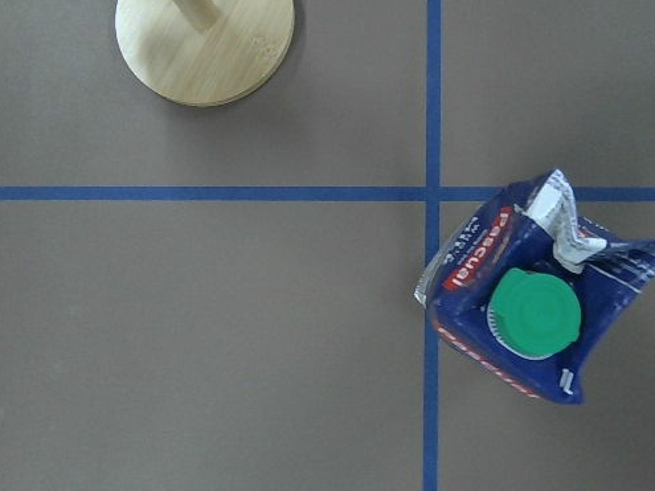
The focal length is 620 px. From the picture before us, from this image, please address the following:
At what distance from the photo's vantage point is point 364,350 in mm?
421

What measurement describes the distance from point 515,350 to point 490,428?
20.2 centimetres

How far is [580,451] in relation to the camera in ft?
1.317

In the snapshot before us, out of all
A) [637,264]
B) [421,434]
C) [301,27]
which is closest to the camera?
[637,264]

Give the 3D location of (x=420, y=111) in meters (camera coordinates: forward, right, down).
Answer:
(0.429, 0.065, -0.094)

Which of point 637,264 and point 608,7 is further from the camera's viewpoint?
point 608,7

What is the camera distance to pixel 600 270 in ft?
0.739

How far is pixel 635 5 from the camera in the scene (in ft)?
1.374

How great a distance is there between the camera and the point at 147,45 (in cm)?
44.0

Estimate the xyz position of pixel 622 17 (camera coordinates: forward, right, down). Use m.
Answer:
(0.419, 0.206, -0.159)

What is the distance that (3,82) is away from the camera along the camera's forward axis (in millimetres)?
462

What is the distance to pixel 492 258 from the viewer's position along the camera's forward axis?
239 mm

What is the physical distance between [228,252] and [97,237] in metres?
0.094

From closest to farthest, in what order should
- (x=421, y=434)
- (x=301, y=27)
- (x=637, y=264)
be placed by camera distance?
(x=637, y=264)
(x=421, y=434)
(x=301, y=27)

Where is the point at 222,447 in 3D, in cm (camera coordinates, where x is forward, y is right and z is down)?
(42.6, -7.1, 13.9)

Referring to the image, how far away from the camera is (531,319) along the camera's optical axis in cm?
22.3

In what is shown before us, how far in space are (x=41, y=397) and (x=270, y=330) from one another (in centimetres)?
16.8

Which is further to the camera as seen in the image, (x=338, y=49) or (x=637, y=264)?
(x=338, y=49)

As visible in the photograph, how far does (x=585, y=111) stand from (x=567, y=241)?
0.768ft

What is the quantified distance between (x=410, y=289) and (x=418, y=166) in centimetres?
8.6

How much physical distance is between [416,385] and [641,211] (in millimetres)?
195

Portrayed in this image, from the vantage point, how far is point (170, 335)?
0.436 m

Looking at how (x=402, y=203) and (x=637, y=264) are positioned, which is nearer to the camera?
(x=637, y=264)
